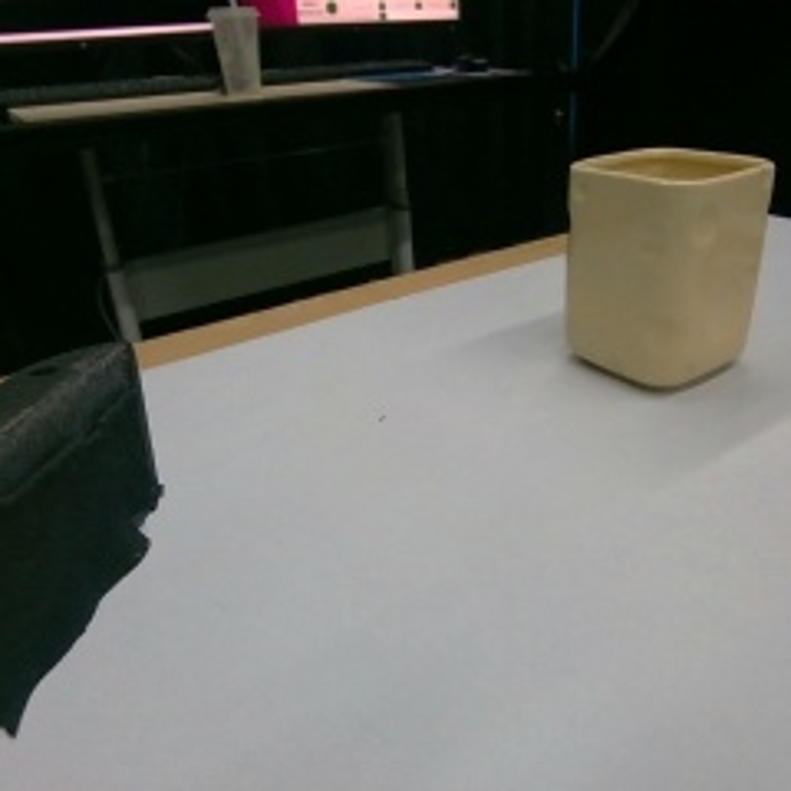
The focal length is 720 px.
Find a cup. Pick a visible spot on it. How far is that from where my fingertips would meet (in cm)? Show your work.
Where the fingertips would meet: at (518, 408), depth ≈ 11.2 cm
Cup: at (670, 205), depth ≈ 32.9 cm
Ahead = object depth − fingertip depth = 32.9 − 11.2 = 21.7 cm
Right of the fingertips ≈ 9.0 cm
Down from the fingertips ≈ -9.0 cm
Distance = √(ahead² + right² + down²) = √(21.7² + 9.0² + (-9.0)²) = 25.2 cm
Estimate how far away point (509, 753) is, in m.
0.20
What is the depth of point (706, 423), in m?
0.35
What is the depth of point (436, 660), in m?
0.23
